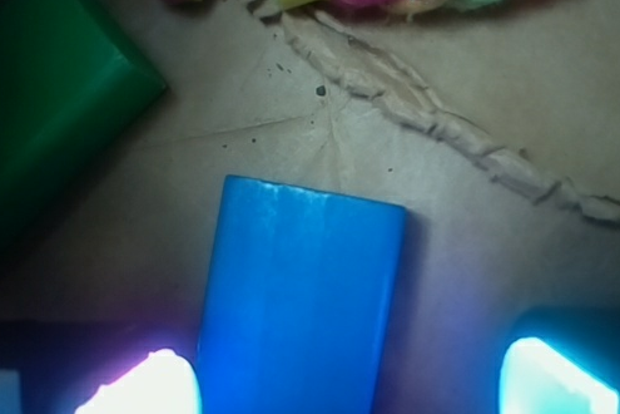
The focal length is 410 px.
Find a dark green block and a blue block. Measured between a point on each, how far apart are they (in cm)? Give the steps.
Dark green block: at (50, 79), depth ≈ 8.3 cm
Blue block: at (303, 264), depth ≈ 7.7 cm
Offset across the image ≈ 6.5 cm
Depth offset = 8.3 − 7.7 = 0.6 cm
Total distance = √(offset across the image² + depth offset²) = √(6.5² + 0.6²) = 6.5 cm
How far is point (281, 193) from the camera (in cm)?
7.7
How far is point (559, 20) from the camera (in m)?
0.091
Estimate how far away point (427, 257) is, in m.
0.088
